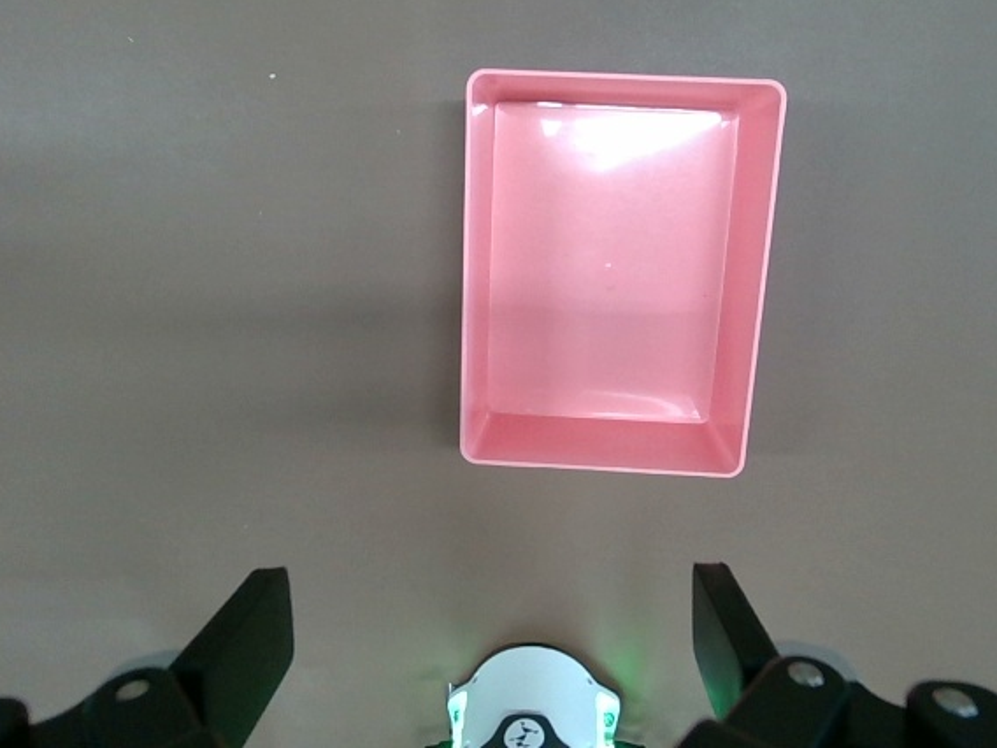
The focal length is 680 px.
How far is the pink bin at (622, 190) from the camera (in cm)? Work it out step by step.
True span ≈ 32.3 cm
Opposite edges: (611, 469), (627, 76)
Span in pixels = √((627 - 611)² + (469 - 76)²) = 393 px
Distance = focal length × true span / span in pixels = 680 × 32.3 / 393 = 55.9 cm
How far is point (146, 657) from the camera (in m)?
0.77
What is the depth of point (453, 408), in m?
0.68
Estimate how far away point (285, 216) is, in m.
0.64
